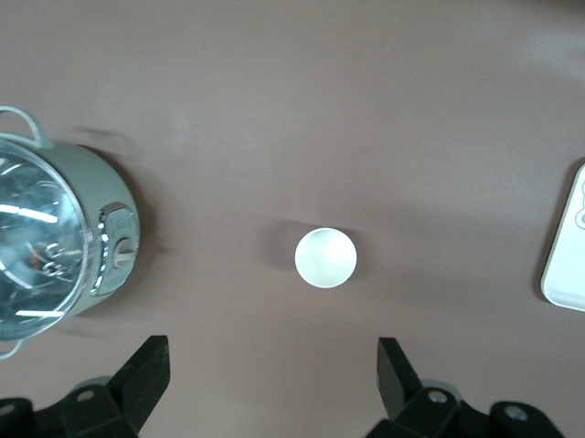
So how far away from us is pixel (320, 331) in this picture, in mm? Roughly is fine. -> 545
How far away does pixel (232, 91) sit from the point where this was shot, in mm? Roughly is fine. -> 503
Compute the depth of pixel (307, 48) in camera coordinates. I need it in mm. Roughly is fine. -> 492
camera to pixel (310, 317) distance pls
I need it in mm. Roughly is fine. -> 543
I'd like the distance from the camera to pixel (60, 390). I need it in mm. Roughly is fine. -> 576
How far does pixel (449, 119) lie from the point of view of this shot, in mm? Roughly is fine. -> 497
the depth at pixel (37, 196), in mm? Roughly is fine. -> 476
